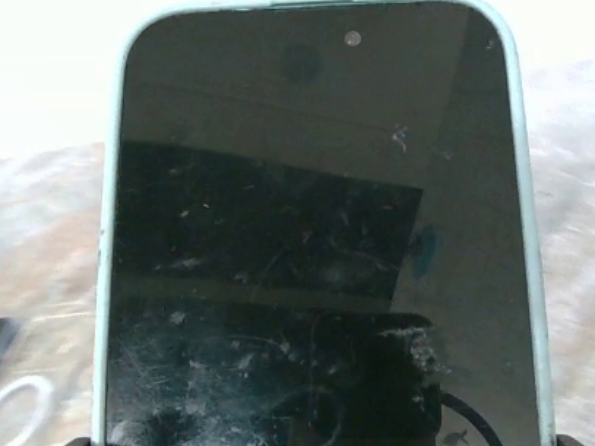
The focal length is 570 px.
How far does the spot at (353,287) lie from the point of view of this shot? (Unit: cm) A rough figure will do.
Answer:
It's 9 cm away.
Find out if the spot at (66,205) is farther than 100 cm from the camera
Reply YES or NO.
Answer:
NO
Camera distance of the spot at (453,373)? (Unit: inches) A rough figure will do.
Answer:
Roughly 3 in.
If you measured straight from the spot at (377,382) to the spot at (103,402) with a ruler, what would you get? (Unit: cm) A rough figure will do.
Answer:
approx 4 cm
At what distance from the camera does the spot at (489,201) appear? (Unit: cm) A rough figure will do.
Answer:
10 cm.
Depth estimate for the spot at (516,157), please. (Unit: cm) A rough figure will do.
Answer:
The spot at (516,157) sits about 10 cm away.
